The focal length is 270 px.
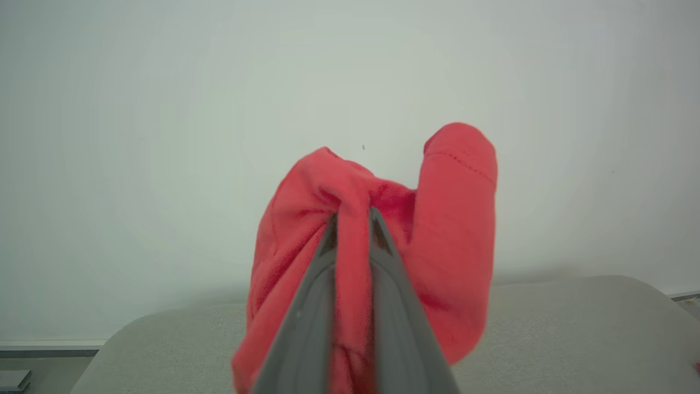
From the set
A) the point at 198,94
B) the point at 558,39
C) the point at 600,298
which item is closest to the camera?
the point at 198,94

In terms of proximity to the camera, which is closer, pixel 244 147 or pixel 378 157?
pixel 244 147

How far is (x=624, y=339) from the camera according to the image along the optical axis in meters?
0.440

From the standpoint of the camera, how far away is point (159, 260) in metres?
0.504

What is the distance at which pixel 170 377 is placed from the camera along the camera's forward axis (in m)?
0.368

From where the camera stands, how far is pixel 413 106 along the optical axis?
473 millimetres

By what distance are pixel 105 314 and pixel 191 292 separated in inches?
7.55

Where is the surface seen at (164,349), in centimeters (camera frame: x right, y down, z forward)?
(-30.0, 22.6, 41.1)

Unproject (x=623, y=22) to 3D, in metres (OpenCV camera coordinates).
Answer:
(0.522, -0.360, 0.464)

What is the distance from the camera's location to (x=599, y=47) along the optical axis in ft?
1.577

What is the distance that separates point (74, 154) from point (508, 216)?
858 mm

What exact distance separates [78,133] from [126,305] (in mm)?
354

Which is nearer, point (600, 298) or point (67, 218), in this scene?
point (67, 218)

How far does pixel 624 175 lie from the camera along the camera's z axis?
634 mm

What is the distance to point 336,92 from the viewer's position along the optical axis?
0.441 m

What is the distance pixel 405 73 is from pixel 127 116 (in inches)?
17.95

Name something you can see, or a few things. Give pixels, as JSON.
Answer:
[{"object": "garment", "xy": [454, 219]}]

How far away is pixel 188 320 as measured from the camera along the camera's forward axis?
1.540 ft
